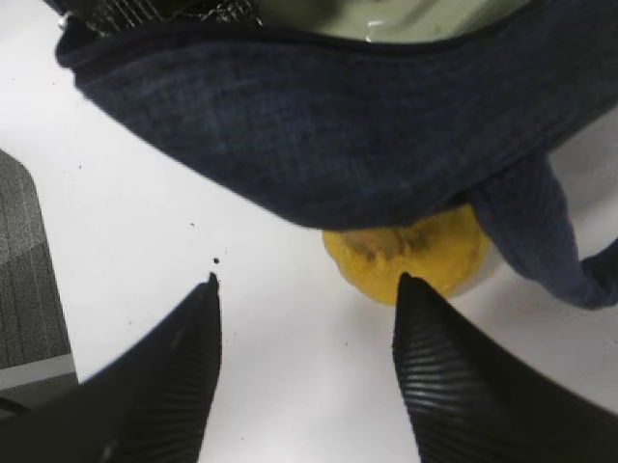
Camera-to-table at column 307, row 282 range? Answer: 225mm.
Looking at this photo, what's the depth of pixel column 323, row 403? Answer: 204mm.
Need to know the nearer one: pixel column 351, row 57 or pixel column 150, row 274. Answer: Pixel column 351, row 57.
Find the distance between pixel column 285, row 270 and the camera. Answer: 230mm.
